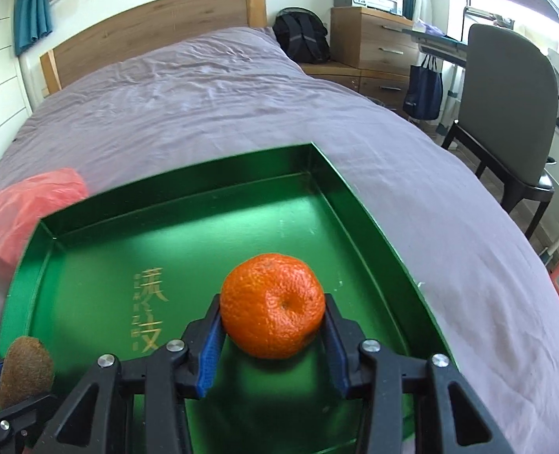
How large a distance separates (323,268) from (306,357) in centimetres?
6.0

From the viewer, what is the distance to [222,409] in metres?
0.096

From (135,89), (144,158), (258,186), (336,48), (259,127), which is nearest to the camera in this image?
(258,186)

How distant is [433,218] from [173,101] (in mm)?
512

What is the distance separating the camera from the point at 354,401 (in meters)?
0.096

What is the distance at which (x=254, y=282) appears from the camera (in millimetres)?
92

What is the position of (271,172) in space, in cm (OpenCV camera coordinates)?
(-0.7, -4.9, 21.4)

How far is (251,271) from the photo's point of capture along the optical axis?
9.7 centimetres

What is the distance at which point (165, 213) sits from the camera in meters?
0.196

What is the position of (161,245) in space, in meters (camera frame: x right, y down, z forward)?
(-0.092, 0.014, 0.173)

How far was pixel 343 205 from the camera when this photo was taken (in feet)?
0.565

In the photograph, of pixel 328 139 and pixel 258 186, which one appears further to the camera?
pixel 328 139

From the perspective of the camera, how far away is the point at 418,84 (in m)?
1.014

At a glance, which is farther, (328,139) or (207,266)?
(328,139)

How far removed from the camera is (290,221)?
185mm

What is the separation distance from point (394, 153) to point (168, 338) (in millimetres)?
289

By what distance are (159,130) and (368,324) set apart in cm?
37.5

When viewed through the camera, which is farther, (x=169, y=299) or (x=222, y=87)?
(x=222, y=87)

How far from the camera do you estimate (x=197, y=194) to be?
207 mm

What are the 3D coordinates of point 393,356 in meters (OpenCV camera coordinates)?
(0.038, 0.043, 0.066)

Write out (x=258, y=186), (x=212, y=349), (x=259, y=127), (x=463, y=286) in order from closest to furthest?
(x=212, y=349) → (x=463, y=286) → (x=258, y=186) → (x=259, y=127)

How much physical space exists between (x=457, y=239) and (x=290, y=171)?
0.162m

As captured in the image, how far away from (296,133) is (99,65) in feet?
5.249
